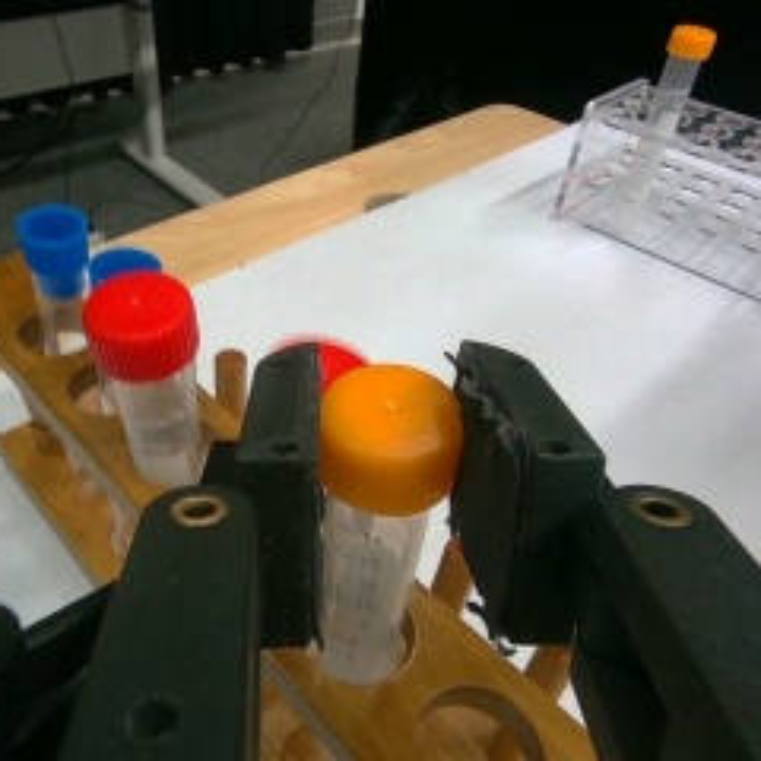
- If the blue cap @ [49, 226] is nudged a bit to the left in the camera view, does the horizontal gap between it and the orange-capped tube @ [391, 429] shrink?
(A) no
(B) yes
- A
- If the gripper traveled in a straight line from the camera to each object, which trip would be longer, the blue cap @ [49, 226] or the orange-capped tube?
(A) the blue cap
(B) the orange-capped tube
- A
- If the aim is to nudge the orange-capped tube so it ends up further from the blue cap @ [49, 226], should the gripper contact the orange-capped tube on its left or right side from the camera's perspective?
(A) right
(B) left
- B
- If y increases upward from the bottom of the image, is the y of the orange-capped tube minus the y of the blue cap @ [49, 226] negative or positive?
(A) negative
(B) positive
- A
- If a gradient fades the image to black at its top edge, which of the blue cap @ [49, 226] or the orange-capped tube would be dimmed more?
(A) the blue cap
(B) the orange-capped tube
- A
